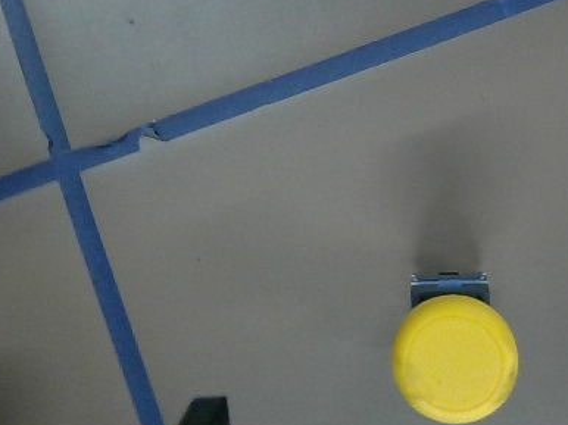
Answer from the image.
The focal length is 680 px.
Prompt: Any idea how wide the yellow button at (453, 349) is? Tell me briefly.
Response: The true width of the yellow button at (453, 349) is 4.1 cm.

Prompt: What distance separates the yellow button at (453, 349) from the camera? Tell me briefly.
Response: Measured from the camera, the yellow button at (453, 349) is 22.9 cm away.

